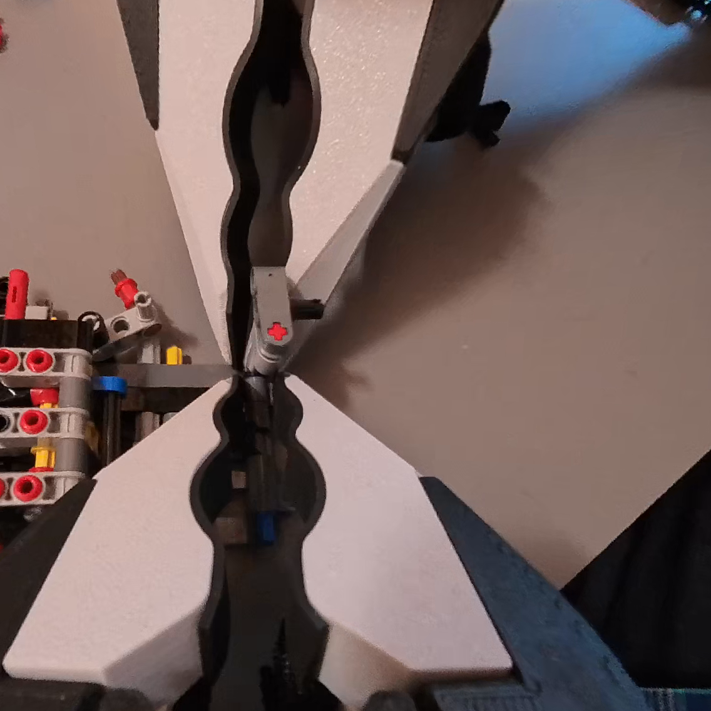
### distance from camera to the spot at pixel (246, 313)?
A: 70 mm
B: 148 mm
B

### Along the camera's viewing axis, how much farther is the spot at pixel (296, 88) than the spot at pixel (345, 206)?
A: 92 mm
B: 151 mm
A

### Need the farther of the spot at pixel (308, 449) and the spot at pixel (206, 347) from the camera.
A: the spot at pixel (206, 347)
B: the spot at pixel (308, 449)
A

